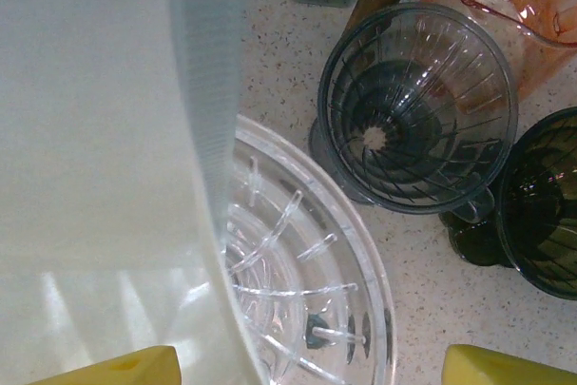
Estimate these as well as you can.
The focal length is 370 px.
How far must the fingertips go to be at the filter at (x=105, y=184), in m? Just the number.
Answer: 0.191
